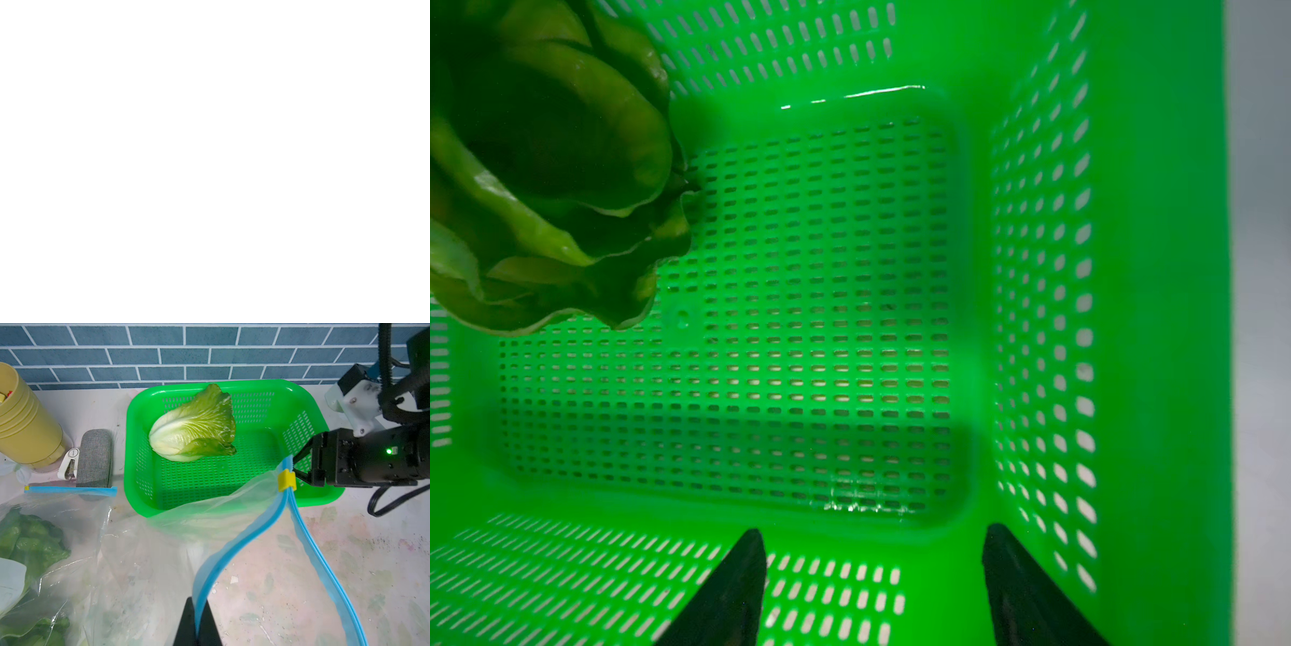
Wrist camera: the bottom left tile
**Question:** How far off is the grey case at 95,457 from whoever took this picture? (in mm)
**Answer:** That's 355 mm.

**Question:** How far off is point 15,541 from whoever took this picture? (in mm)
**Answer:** That's 225 mm.

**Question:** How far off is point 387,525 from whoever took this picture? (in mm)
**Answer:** That's 422 mm.

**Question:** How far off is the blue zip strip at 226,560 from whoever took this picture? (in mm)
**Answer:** That's 93 mm.

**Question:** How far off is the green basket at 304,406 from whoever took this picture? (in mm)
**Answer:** That's 398 mm.

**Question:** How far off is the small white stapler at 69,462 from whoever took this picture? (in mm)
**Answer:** That's 354 mm.

